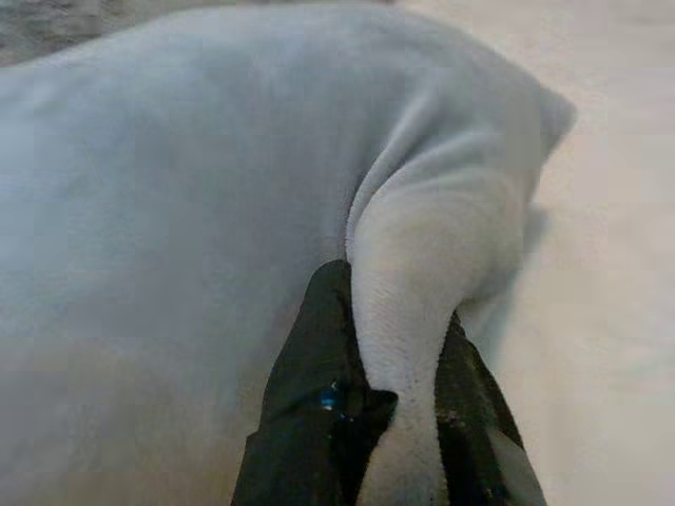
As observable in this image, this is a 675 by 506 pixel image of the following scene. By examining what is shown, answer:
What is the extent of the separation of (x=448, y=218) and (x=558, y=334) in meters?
0.223

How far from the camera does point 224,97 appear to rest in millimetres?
108

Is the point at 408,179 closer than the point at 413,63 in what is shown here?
Yes

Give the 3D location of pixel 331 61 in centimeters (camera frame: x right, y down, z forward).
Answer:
(-0.1, -5.3, 11.9)

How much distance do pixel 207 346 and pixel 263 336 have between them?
0.037 feet

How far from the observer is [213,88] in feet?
0.356

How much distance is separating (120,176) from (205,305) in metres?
0.033

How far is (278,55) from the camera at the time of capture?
11.7 centimetres

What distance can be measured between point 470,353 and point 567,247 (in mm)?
294

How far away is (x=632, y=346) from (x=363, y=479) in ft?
0.869

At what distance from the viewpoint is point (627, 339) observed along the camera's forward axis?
25.8 centimetres

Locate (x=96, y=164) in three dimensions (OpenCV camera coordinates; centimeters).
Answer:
(-5.2, -1.9, 9.3)

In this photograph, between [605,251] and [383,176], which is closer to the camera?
[383,176]

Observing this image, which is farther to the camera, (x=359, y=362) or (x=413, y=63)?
(x=413, y=63)

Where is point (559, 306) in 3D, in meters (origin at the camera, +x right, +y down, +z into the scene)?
(0.147, 0.036, 0.282)

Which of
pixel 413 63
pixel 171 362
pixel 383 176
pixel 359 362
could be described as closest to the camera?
pixel 359 362

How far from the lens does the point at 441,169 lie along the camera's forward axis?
102 millimetres

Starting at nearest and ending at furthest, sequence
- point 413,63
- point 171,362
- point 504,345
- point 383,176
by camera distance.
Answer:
point 171,362 → point 383,176 → point 413,63 → point 504,345

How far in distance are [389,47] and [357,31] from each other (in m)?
0.011

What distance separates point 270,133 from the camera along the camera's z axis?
0.354 ft

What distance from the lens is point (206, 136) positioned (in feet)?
0.334

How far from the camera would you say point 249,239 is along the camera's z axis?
0.100m

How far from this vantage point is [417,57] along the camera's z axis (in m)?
0.127
